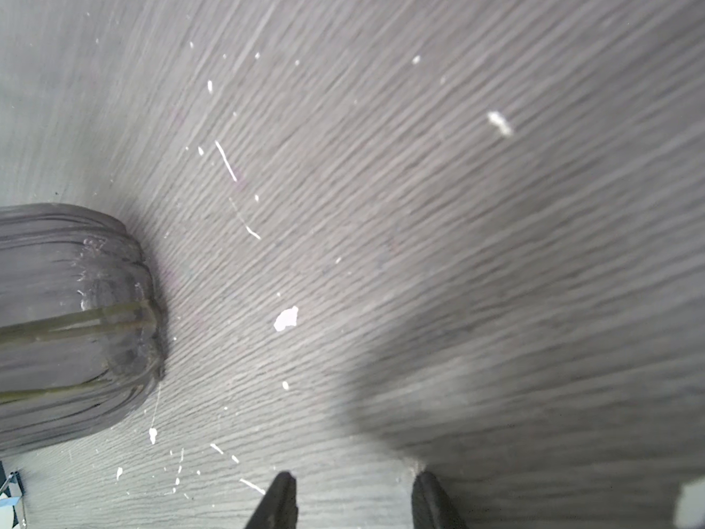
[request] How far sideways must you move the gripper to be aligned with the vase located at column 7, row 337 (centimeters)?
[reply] left 13.3 cm
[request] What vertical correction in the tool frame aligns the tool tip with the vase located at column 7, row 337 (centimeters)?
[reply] up 0.9 cm
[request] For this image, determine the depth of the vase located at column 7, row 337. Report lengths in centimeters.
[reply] approx. 13.7 cm
